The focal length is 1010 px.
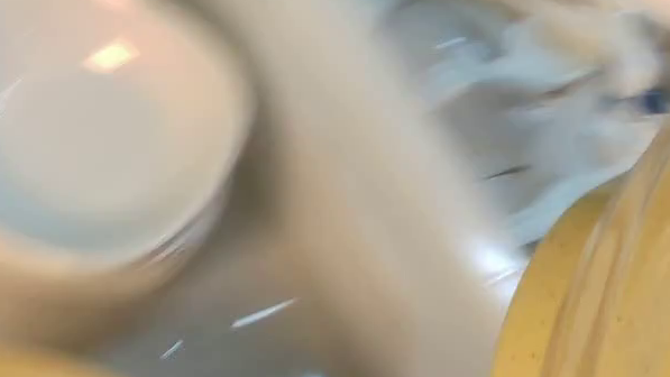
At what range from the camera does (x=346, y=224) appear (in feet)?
1.32

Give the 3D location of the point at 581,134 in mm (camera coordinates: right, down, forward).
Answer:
(108, -23, 460)

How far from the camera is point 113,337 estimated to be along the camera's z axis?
446 mm

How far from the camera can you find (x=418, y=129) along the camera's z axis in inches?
14.14

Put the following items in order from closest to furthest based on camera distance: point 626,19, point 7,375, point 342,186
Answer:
point 7,375, point 342,186, point 626,19

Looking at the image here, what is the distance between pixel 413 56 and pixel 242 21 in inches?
3.29

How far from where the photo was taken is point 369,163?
364 millimetres

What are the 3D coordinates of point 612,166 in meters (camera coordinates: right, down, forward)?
(0.121, -0.009, 0.460)

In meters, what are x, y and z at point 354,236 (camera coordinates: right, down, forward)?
(0.008, 0.019, 0.399)

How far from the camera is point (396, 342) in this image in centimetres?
40.1

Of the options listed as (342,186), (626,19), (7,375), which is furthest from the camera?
(626,19)

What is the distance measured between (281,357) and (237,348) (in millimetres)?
21

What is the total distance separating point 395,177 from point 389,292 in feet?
0.19

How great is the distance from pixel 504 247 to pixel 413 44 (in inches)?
5.38

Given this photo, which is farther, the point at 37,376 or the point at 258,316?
the point at 258,316

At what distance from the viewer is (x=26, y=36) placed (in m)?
0.41

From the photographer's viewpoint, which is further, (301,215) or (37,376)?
(301,215)

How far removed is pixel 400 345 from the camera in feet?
1.31

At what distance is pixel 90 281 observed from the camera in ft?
1.25

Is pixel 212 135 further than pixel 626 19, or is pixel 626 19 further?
pixel 626 19

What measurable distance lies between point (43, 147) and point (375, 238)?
0.14 m

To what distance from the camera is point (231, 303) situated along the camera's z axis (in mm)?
462

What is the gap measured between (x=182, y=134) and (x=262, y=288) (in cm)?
9.9
